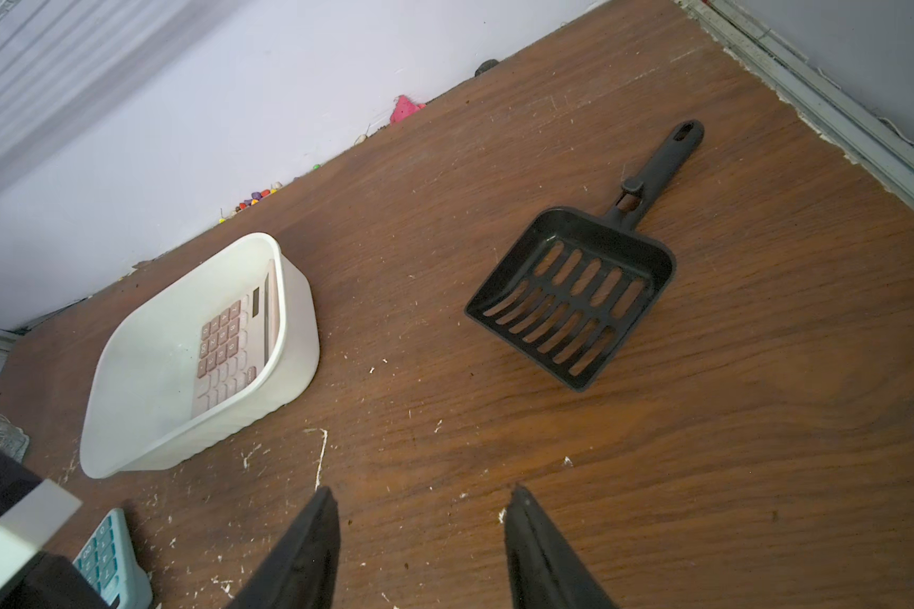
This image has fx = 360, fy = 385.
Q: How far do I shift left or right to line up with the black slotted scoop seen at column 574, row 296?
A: Should be 11.4 centimetres right.
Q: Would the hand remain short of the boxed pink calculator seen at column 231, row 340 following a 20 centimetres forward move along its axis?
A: yes
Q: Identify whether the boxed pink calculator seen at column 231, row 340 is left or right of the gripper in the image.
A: From what I can see, left.
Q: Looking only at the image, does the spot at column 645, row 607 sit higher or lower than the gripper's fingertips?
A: In the image, the spot at column 645, row 607 appears lower than the gripper's fingertips.
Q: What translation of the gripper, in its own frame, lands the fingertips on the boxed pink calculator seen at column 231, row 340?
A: The gripper should go 19.6 centimetres left, 10.5 centimetres down and 25.2 centimetres forward.
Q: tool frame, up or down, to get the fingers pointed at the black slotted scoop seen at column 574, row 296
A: In the gripper's own frame, the vertical direction toward the black slotted scoop seen at column 574, row 296 is down.
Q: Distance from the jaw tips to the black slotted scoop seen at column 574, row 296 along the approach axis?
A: The black slotted scoop seen at column 574, row 296: 17.9 centimetres.
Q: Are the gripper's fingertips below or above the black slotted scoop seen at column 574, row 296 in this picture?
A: In the picture, the gripper's fingertips are below the black slotted scoop seen at column 574, row 296.
